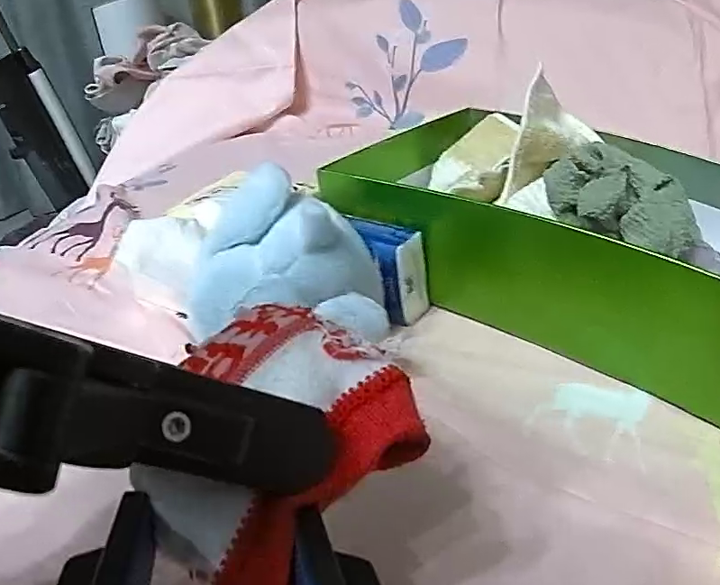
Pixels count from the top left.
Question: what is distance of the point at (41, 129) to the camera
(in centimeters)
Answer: Depth: 121.6 centimeters.

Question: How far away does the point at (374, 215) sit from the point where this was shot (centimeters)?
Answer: The camera is 32.4 centimeters from the point at (374, 215).

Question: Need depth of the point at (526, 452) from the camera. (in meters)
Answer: The point at (526, 452) sits about 0.223 meters away.

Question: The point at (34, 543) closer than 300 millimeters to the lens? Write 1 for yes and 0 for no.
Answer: 1

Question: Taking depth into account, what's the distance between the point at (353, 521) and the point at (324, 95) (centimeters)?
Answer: Close to 63.0 centimeters.

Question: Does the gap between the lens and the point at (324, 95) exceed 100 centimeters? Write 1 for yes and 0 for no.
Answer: 0

